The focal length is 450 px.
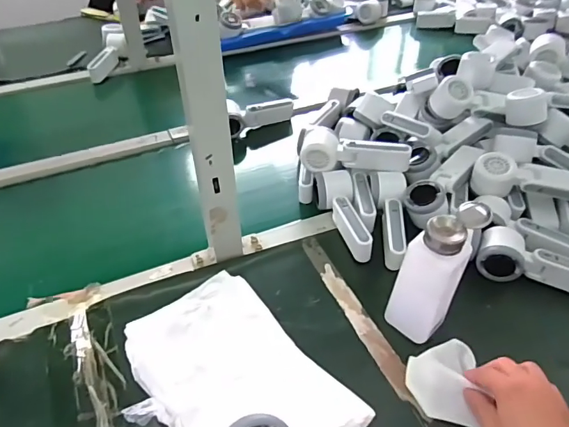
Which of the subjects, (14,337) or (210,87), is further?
(14,337)

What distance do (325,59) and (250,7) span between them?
29.5cm

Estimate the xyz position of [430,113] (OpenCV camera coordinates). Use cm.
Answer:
(25.6, -17.5, 79.5)

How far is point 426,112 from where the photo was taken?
2.632ft

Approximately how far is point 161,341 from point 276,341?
12.3 cm

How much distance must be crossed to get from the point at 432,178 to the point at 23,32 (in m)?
1.211

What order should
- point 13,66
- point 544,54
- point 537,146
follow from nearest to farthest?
point 537,146 < point 544,54 < point 13,66

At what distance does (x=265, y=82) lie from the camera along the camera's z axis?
4.163 feet

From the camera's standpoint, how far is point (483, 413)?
45.9cm

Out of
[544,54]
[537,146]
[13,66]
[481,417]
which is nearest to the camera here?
[481,417]

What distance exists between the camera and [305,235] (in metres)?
0.672

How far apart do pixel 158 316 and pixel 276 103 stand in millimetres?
532

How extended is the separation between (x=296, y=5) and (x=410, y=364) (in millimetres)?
875

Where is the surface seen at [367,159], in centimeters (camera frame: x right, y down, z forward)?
(13.0, -8.4, 70.9)

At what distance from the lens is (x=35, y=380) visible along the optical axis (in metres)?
0.521

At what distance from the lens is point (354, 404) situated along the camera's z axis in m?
0.454

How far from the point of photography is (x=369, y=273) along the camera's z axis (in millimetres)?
621

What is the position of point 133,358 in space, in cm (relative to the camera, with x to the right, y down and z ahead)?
(-15.7, 15.2, 47.5)

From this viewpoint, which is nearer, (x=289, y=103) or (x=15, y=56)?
(x=289, y=103)

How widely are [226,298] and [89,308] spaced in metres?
0.184

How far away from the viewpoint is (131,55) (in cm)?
109.4

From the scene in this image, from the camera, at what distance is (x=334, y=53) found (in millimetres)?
1318
